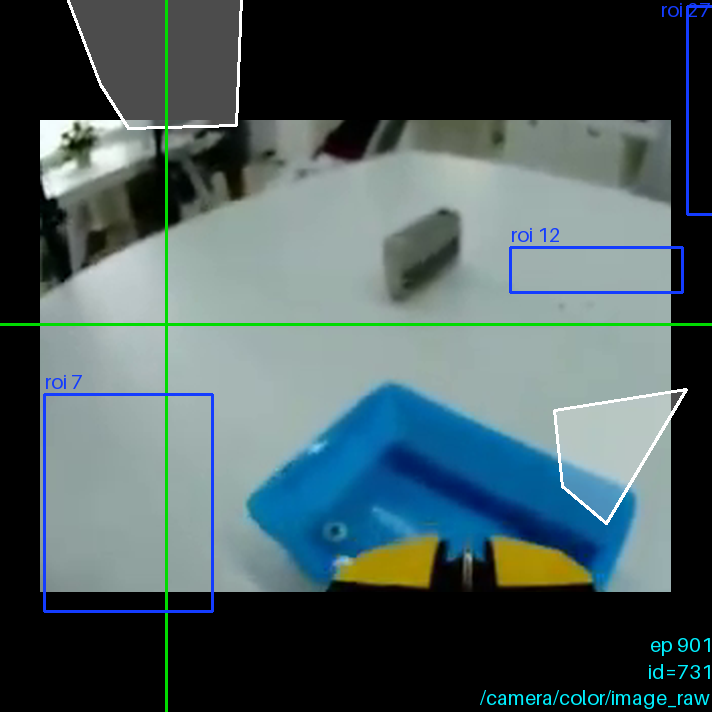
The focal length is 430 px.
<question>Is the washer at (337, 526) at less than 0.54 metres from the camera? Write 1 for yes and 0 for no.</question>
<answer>1</answer>
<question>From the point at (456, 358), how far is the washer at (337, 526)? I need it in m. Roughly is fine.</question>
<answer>roughly 0.19 metres</answer>
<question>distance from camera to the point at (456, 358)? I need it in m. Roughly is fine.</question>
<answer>roughly 0.37 metres</answer>
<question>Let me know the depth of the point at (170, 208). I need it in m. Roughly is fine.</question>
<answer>roughly 1.97 metres</answer>
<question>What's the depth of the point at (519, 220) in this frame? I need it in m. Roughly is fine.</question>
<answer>roughly 0.62 metres</answer>
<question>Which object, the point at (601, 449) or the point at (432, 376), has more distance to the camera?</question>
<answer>the point at (432, 376)</answer>
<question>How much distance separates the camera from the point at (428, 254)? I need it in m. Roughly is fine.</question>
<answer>roughly 0.45 metres</answer>
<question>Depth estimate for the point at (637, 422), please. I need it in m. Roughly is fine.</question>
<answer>roughly 0.28 metres</answer>
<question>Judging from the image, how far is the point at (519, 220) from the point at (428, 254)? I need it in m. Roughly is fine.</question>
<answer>roughly 0.27 metres</answer>
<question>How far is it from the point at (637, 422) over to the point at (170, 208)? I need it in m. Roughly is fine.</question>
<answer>roughly 2.21 metres</answer>
